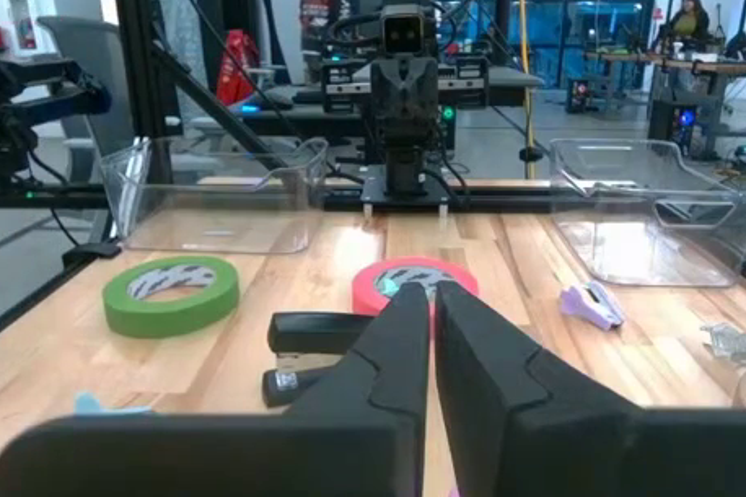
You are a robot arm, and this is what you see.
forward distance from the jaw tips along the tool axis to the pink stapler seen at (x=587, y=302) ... 0.326 m
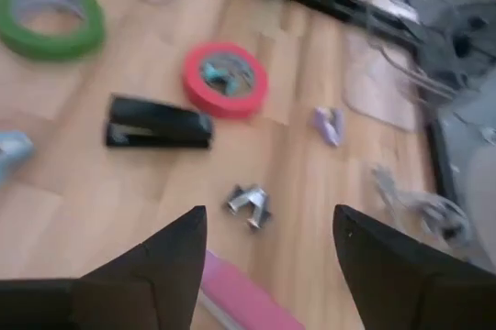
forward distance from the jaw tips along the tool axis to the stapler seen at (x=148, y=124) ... 0.210 m
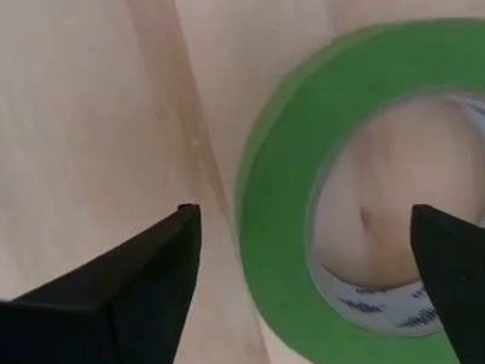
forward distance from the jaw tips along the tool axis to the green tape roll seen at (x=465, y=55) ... 0.019 m
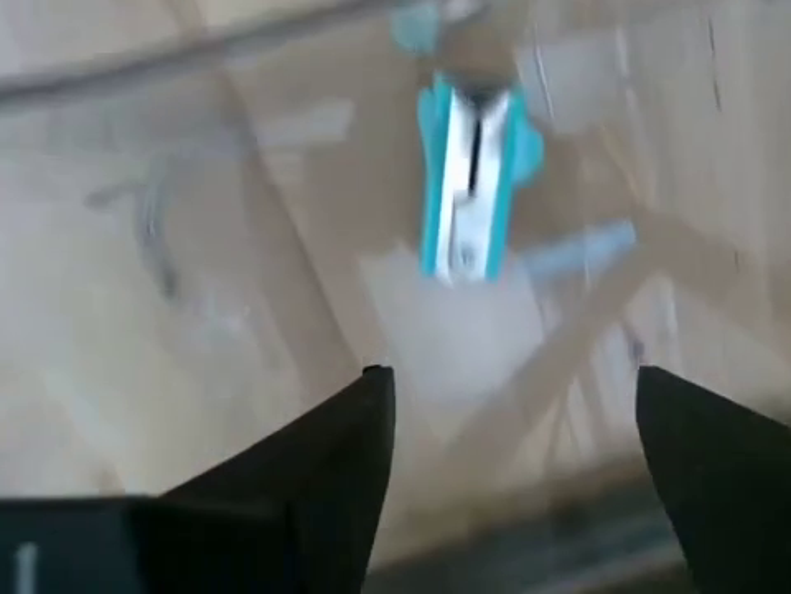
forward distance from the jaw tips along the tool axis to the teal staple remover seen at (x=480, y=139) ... 0.040 m
